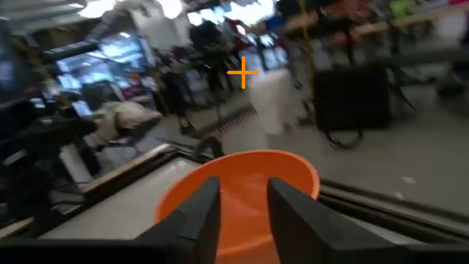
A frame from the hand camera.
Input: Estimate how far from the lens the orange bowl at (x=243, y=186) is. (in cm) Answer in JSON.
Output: {"value_cm": 43.3}
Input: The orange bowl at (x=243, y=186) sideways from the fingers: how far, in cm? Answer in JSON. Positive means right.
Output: {"right_cm": 3.3}
